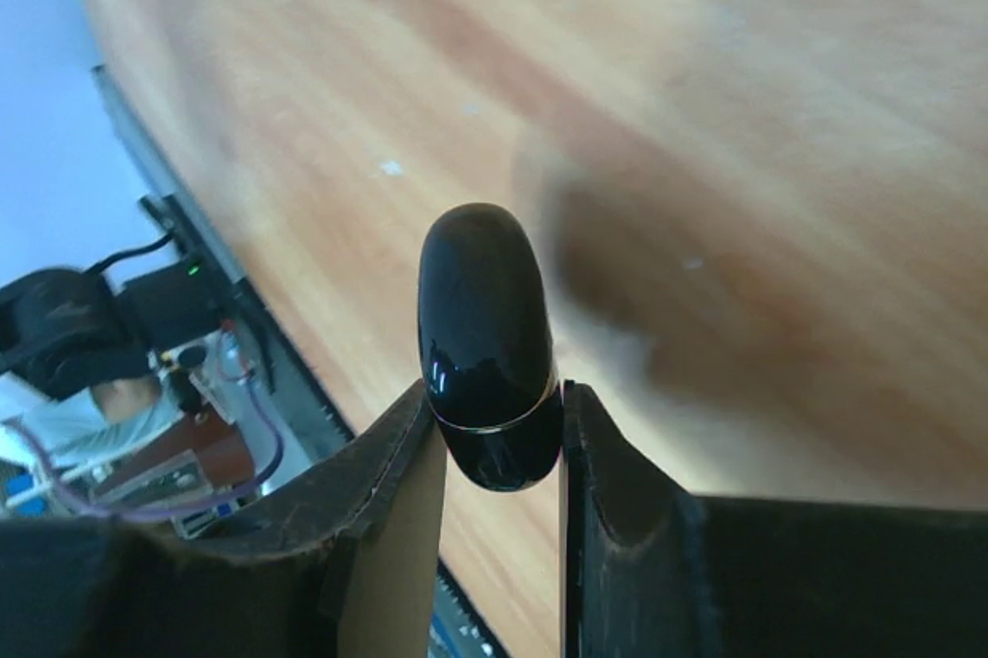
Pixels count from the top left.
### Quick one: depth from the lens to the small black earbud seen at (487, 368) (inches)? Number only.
4.3

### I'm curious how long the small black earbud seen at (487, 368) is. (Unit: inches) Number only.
2.1

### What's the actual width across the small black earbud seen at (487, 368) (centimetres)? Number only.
2.2

